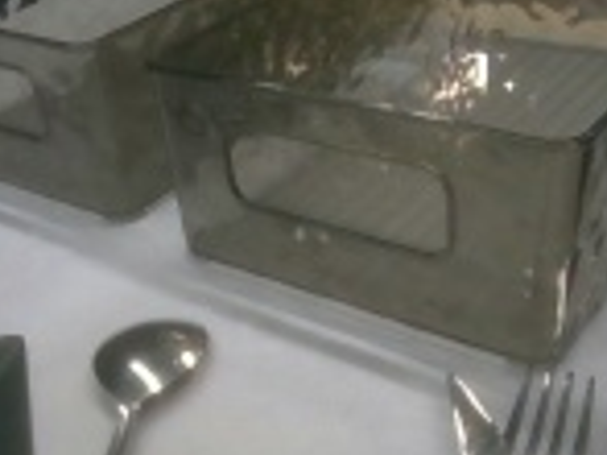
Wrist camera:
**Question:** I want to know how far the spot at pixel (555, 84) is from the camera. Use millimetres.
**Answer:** 452 mm

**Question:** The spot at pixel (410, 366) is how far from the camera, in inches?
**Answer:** 11.1 in

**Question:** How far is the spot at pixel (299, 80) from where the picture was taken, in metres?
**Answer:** 0.393 m

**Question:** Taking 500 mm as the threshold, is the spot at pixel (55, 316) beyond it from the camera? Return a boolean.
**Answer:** false

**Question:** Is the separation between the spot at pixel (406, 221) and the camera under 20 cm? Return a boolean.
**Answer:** false

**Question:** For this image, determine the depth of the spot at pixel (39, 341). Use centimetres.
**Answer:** 30.9 cm

